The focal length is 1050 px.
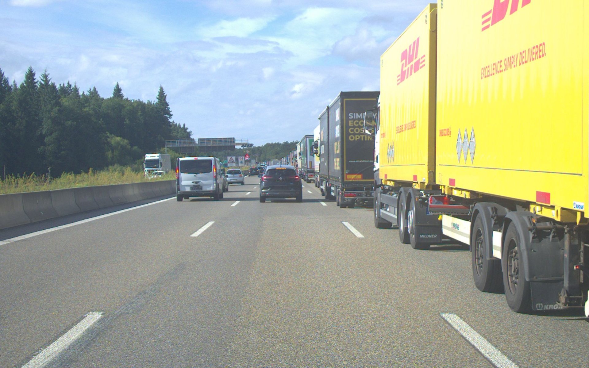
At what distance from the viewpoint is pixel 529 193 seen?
407 inches

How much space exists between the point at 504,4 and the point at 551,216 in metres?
2.84

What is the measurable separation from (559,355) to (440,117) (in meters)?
8.34

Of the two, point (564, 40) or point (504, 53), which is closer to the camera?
point (564, 40)

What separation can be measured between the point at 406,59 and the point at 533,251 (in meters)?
11.6

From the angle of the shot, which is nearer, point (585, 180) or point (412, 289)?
point (585, 180)

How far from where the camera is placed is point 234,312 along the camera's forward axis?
10826 millimetres

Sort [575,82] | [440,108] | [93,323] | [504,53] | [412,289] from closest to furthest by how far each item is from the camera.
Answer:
[575,82] < [93,323] < [504,53] < [412,289] < [440,108]

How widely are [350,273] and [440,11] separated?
454 cm

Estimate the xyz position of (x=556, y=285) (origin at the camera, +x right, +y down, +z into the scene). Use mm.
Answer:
(2580, 1024, 10280)

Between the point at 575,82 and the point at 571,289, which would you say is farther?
the point at 571,289

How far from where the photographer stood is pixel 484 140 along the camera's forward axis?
500 inches

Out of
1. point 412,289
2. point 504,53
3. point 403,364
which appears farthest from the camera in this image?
point 412,289

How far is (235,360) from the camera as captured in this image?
821 centimetres

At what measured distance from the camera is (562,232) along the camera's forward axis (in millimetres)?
10462

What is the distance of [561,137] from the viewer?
29.5 ft

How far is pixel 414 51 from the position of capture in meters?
20.1

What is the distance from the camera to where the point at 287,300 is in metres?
11.9

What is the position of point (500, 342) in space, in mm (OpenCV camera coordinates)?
(1807, 1396, 9132)

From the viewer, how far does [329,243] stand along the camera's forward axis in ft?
66.7

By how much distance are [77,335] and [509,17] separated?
5.67 meters

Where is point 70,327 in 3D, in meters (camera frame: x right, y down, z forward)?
(-2.07, 1.36, 9.79)

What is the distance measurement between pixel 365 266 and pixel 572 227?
715 centimetres
